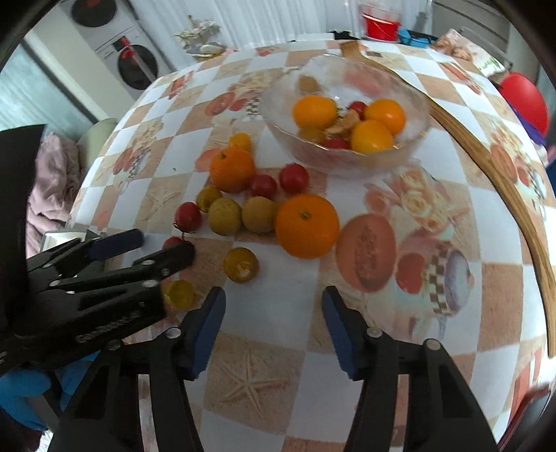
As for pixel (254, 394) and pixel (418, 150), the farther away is pixel (418, 150).
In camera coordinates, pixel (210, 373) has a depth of 5 inches.
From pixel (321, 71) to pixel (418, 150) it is 4 inches.
